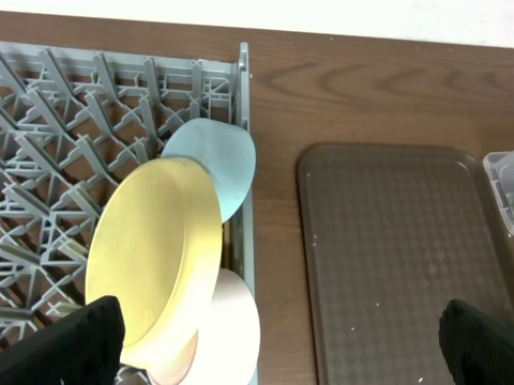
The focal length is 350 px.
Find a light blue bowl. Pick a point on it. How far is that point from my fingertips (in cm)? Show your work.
Where the fingertips would meet: at (279, 316), depth ≈ 9.5 cm
Light blue bowl: at (212, 142), depth ≈ 33.3 cm
Forward = object depth - fingertip depth = 33.3 - 9.5 = 23.8 cm
Right of the fingertips ≈ -6.6 cm
Down from the fingertips ≈ -8.2 cm
Straight-line distance = √(forward² + right² + down²) = √(23.8² + (-6.6)² + (-8.2)²) = 26.0 cm
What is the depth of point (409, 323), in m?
0.431
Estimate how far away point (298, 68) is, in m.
0.548
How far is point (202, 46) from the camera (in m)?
0.525
